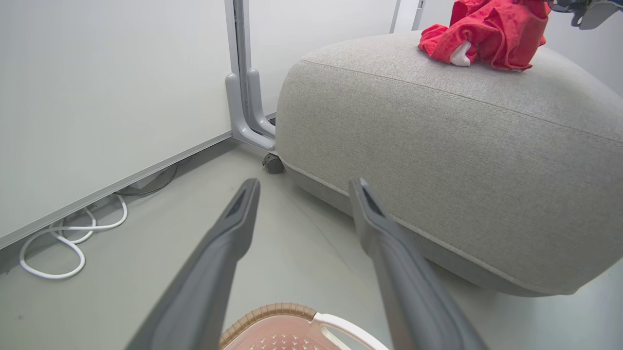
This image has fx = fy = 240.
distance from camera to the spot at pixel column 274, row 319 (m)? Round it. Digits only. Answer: 0.25
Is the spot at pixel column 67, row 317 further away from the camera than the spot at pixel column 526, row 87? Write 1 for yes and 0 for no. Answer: 1
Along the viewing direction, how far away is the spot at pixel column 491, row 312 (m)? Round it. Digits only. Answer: 0.40
